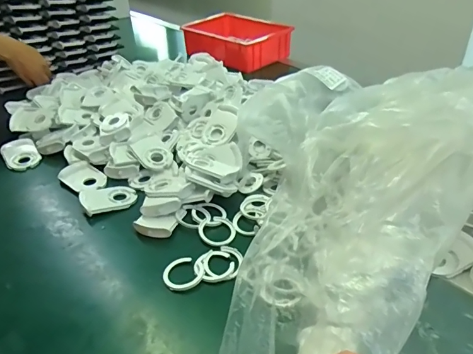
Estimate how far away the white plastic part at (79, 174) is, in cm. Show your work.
Edges: (57, 177), (106, 177)
Physical size: about 8.4 cm
Size in pixels = 106 - 57 = 49 px
Focal length: about 410 px
Depth = focal length * physical size / size in pixels = 410 * 8.4 / 49 = 70.3 cm
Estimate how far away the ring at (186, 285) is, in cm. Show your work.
Edges: (162, 273), (204, 273)
Physical size: about 5.3 cm
Size in pixels = 204 - 162 = 42 px
Depth = focal length * physical size / size in pixels = 410 * 5.3 / 42 = 51.7 cm
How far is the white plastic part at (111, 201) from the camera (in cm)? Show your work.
Edges: (80, 203), (136, 192)
Physical size: about 9.0 cm
Size in pixels = sqrt((136 - 80)^2 + (203 - 192)^2) = 57 px
Depth = focal length * physical size / size in pixels = 410 * 9.0 / 57 = 64.7 cm
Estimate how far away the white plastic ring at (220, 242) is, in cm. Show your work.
Edges: (198, 232), (236, 232)
Physical size: about 5.3 cm
Size in pixels = 236 - 198 = 38 px
Depth = focal length * physical size / size in pixels = 410 * 5.3 / 38 = 57.2 cm
